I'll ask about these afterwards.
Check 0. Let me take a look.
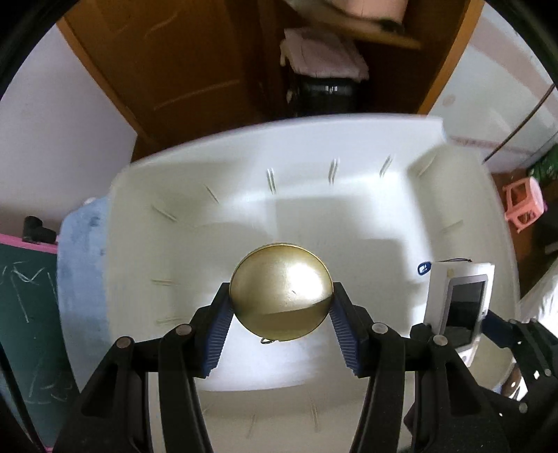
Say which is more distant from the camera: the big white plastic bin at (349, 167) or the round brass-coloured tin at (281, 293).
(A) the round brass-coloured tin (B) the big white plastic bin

(B)

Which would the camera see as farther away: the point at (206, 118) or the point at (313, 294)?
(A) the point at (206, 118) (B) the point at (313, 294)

(A)

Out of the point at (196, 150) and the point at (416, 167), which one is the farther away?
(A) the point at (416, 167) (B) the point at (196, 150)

(A)

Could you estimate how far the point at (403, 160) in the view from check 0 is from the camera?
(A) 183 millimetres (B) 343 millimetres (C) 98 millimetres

(A)

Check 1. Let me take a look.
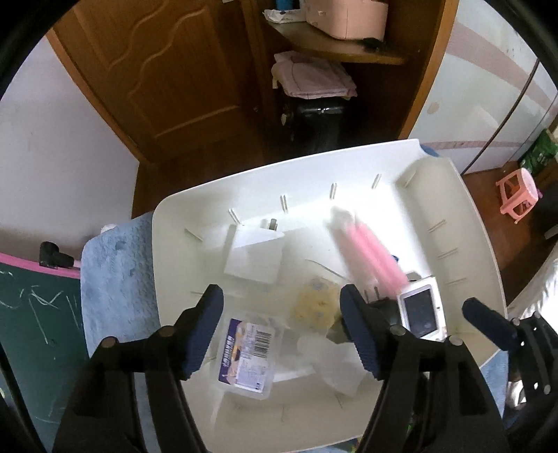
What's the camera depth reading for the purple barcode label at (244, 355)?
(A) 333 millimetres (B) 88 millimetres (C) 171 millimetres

(C)

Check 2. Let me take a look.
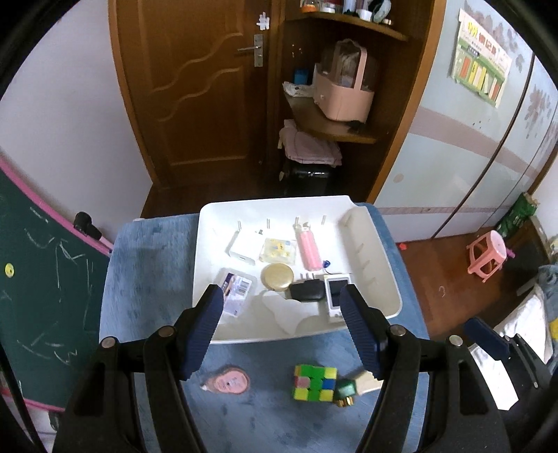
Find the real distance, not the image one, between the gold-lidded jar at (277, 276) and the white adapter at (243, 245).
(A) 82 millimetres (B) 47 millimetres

(A)

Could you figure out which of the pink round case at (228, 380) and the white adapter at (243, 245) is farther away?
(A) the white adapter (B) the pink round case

(A)

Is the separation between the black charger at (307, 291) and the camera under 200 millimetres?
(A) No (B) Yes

(A)

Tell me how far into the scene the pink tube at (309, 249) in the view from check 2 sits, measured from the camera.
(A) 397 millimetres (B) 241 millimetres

(A)

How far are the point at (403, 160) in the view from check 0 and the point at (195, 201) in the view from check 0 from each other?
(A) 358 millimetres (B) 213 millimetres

(B)

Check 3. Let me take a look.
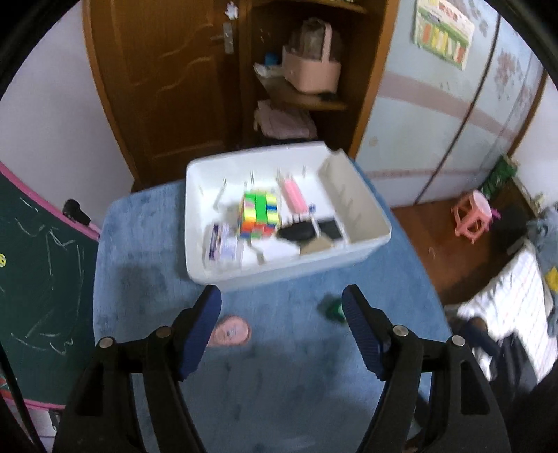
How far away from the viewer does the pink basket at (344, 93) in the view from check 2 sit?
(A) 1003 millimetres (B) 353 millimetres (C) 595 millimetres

(C)

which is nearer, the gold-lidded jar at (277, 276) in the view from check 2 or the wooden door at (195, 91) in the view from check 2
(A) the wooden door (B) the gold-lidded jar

(B)

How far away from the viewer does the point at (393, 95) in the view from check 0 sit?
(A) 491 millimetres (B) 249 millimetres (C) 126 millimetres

(A)

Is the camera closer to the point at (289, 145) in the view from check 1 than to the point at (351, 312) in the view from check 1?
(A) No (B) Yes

(A)

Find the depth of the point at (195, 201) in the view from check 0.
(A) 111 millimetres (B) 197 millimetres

(B)

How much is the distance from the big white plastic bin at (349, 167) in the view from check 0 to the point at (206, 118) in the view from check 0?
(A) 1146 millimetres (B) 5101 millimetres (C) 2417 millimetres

(A)

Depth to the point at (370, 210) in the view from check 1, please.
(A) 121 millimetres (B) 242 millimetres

(B)

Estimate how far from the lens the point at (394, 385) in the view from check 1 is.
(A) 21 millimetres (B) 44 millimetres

(B)

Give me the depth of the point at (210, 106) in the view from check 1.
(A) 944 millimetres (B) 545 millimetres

(A)

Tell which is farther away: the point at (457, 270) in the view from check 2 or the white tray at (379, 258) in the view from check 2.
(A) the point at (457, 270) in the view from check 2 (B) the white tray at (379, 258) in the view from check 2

(A)

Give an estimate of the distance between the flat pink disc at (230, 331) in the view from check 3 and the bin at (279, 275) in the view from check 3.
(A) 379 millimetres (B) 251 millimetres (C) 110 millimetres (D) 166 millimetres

(C)

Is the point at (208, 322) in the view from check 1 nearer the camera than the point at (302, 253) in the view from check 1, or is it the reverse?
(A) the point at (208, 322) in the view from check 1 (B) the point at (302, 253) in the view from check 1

(A)

